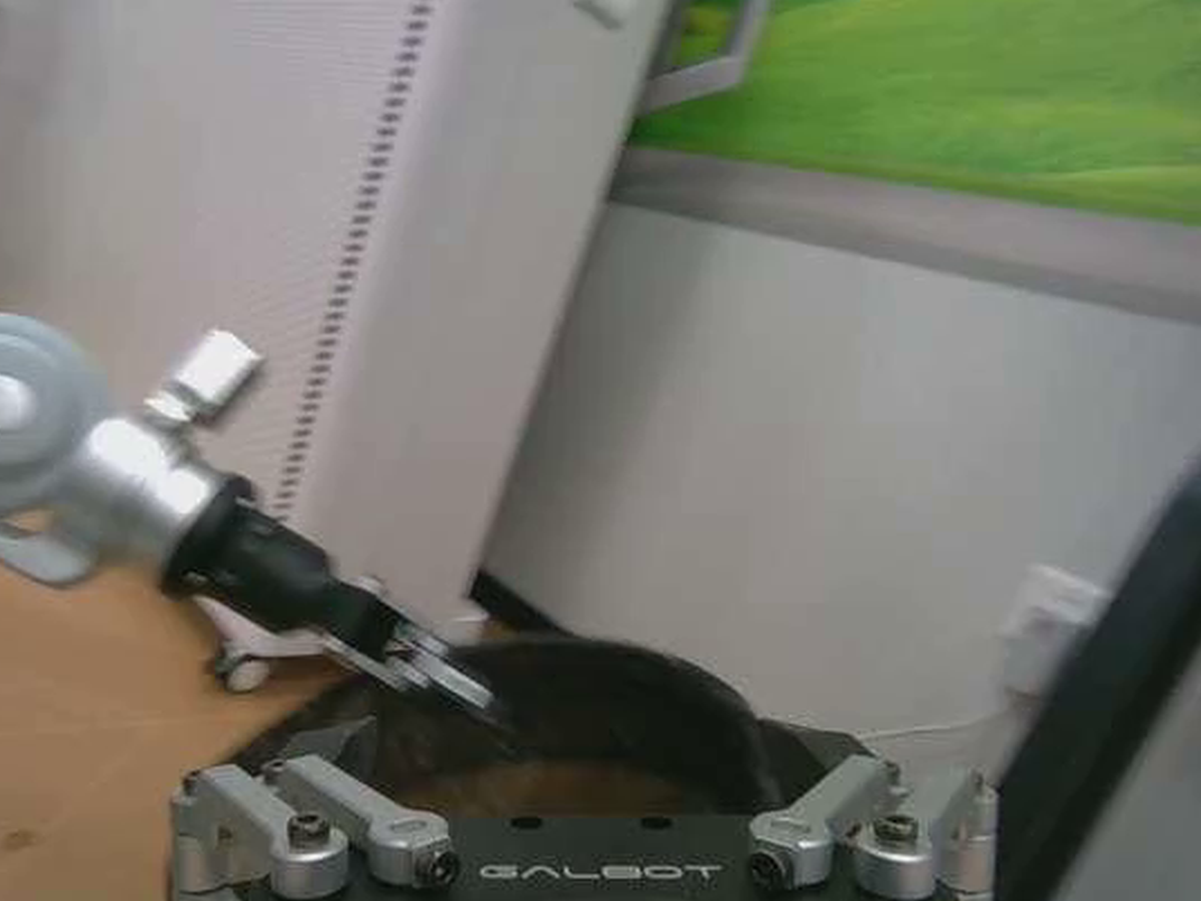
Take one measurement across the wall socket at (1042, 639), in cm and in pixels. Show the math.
True size ≈ 13.2 cm
Opposite edges: (1017, 695), (1073, 575)
Size in pixels = sqrt((1073 - 1017)^2 + (695 - 575)^2) = 132 px
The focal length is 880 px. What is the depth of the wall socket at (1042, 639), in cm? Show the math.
Depth = focal length * true size / size in pixels = 880 * 13.2 / 132 = 88.0 cm
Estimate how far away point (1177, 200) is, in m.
0.821
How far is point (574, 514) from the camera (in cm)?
136.9
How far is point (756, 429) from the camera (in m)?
1.144
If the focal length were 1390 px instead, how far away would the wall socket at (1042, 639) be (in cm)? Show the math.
Depth = focal length * true size / size in pixels = 1390 * 13.2 / 132 = 139.0 cm
